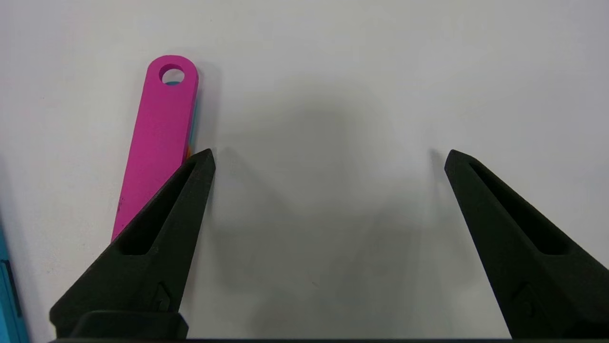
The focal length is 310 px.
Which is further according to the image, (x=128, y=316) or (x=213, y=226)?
(x=213, y=226)

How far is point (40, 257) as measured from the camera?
111mm

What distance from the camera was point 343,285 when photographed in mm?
123

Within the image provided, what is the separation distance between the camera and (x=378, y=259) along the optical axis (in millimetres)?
128

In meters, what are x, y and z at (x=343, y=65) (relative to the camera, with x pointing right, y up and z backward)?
(0.017, 0.052, -0.146)

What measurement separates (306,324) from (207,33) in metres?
0.131

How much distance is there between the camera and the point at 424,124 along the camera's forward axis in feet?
0.475

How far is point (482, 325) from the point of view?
0.127m

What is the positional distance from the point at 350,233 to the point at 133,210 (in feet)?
0.276

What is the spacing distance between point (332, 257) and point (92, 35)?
0.454ft

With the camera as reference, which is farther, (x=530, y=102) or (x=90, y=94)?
(x=530, y=102)

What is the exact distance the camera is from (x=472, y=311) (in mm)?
128

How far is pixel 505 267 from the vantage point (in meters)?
0.088

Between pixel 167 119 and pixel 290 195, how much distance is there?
0.190 feet

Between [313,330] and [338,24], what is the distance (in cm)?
13.7

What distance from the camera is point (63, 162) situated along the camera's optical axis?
11.9 cm

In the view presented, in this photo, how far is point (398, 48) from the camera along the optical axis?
152mm

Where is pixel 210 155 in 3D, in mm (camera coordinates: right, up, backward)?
(-37, 8, -120)

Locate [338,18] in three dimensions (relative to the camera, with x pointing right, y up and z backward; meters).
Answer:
(0.015, 0.077, -0.152)

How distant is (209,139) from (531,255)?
0.115 meters

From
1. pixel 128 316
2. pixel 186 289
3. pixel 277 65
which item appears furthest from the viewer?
pixel 277 65

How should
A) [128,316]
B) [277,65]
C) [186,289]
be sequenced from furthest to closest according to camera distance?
1. [277,65]
2. [186,289]
3. [128,316]
